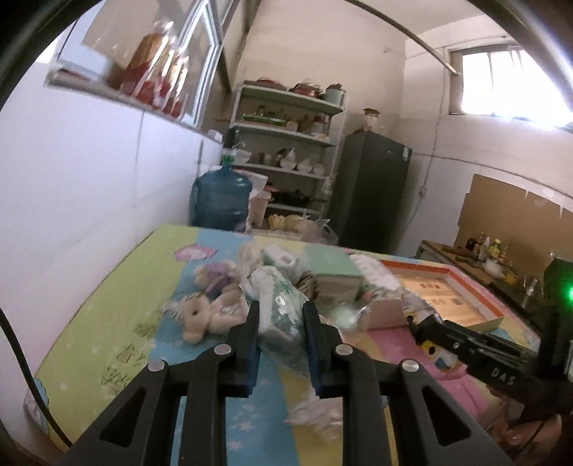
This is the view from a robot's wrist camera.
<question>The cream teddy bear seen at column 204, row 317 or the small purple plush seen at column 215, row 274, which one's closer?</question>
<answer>The cream teddy bear.</answer>
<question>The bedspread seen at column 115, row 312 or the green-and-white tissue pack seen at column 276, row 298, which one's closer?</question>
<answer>The green-and-white tissue pack.</answer>
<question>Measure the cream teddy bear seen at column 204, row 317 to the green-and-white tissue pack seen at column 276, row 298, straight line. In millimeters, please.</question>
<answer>124 mm.</answer>
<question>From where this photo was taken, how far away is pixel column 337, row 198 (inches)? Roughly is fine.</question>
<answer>86 in.</answer>
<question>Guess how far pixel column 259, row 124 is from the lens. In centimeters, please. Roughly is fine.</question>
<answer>168 cm.</answer>
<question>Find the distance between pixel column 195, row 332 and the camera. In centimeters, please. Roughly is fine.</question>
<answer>20 cm.</answer>
